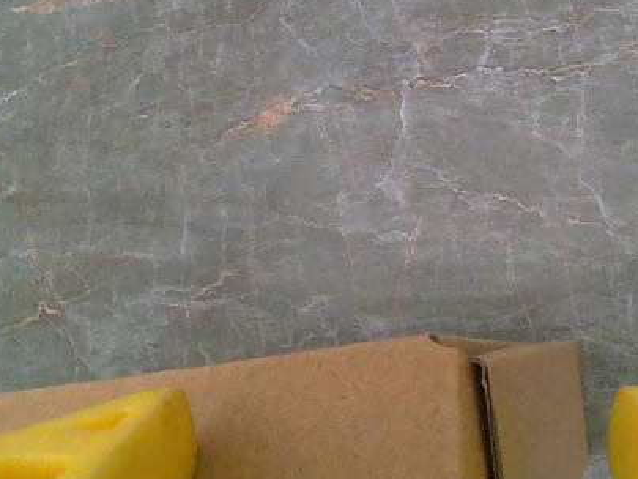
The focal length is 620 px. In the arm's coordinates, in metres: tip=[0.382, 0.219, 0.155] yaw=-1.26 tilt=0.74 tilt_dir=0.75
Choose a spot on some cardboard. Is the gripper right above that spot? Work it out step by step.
Cardboard: at (426, 449)
Spot straight below the gripper: (401, 417)
Offset right in the picture ≈ 0.005 m
Offset up in the picture ≈ -0.004 m
Picture right, in the arm's axes = (cos(yaw), sin(yaw)) = (cos(-1.26), sin(-1.26)) = (0.306, -0.952)
Picture up, in the arm's axes = (-sin(yaw), cos(yaw)) = (0.952, 0.306)
Move = offset right × picture right + offset up × picture up = 0.005 × (0.306, -0.952) + (-0.004) × (0.952, 0.306) = (-0.002, -0.006) m
New position = tip + move = (0.382, 0.219) + (-0.002, -0.006) = (0.380, 0.213) m
Distance to move = √((-0.002)² + (-0.006)²) = 0.006 m
Lined up (within 0.02 m)? 0.006 < 0.02, so yes
